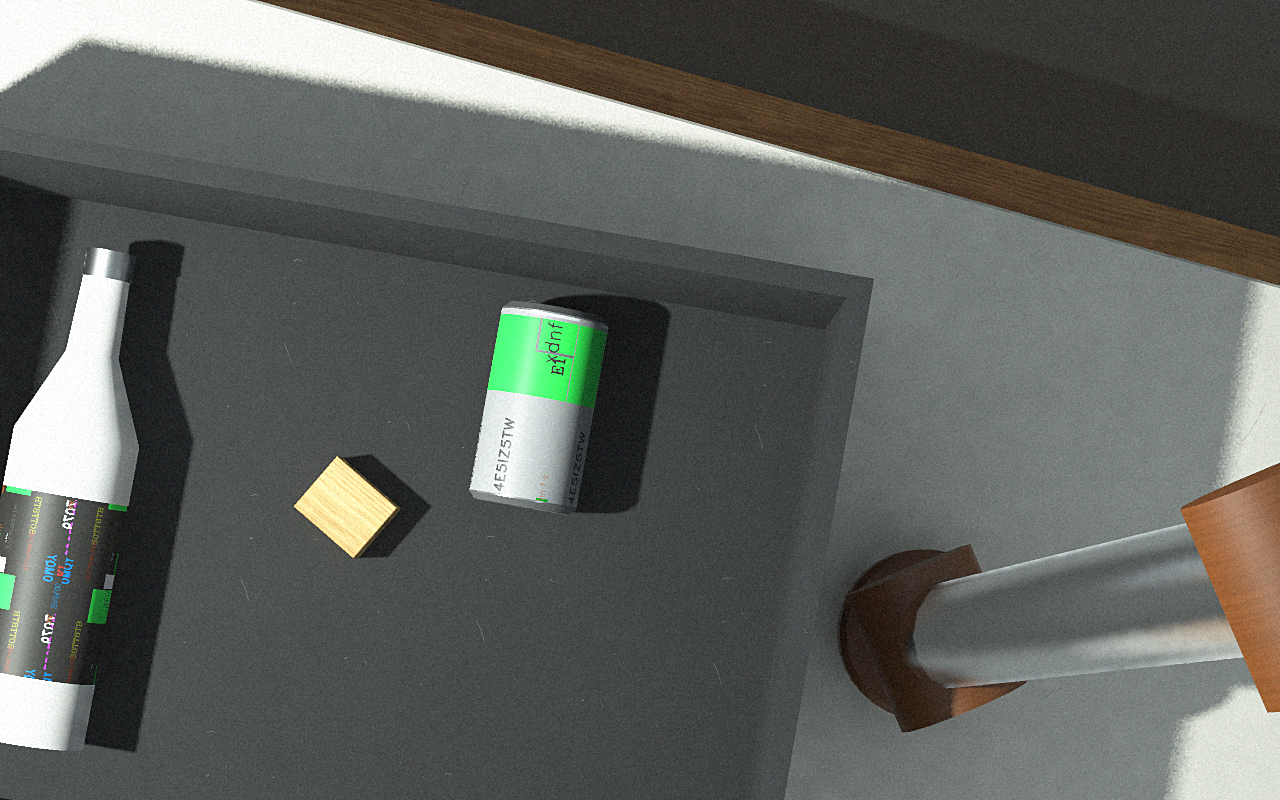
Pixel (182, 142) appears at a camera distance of 1.78 m.
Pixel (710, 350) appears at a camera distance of 1.77 m.
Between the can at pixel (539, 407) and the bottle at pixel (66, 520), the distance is 0.29 m.
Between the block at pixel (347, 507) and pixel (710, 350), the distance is 0.24 m.
